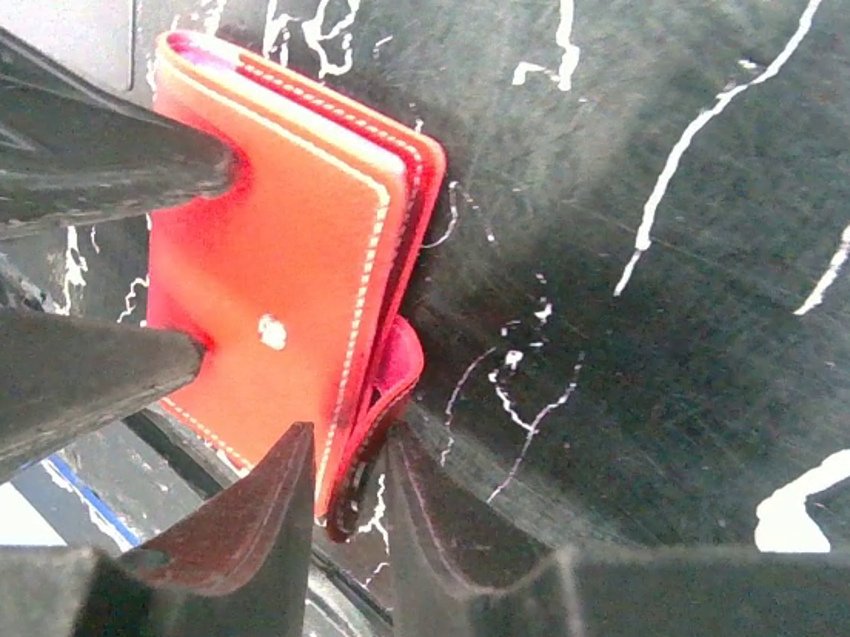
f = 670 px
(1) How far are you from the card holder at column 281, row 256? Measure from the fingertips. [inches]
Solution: 1.7
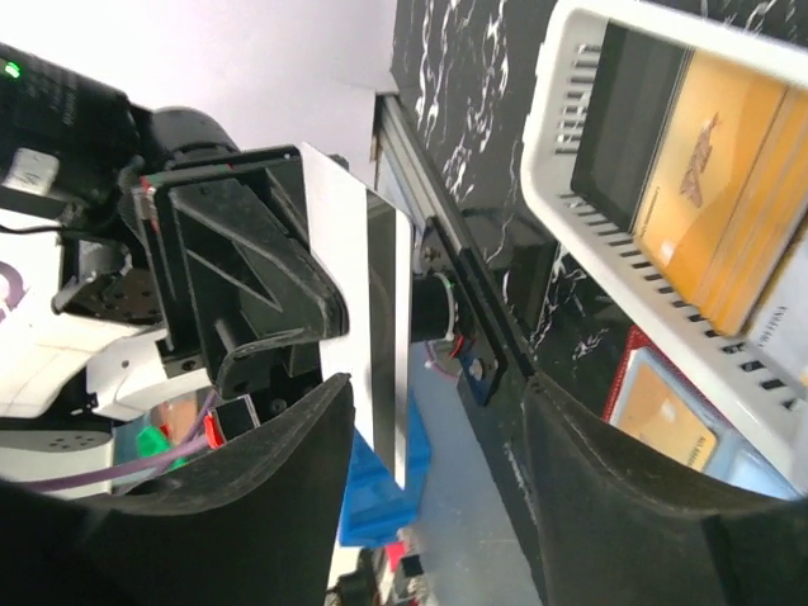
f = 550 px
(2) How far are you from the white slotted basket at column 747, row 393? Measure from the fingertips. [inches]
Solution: 4.5
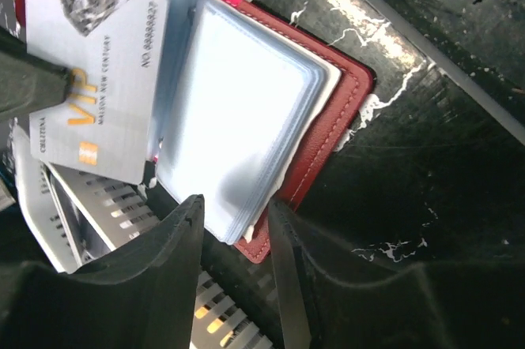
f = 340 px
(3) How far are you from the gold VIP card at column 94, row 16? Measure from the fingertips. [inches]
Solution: 3.7
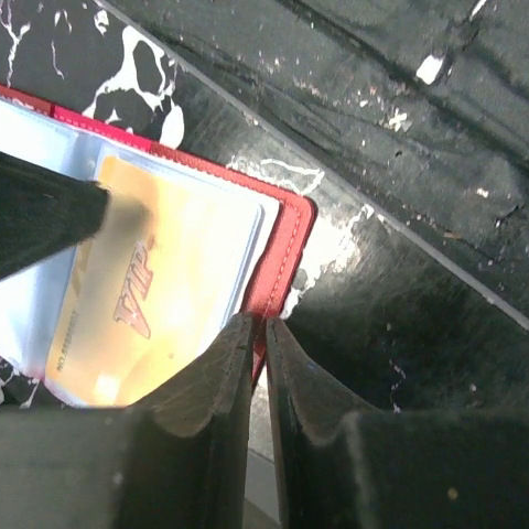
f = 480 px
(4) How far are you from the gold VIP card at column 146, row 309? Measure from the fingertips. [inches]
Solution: 1.5
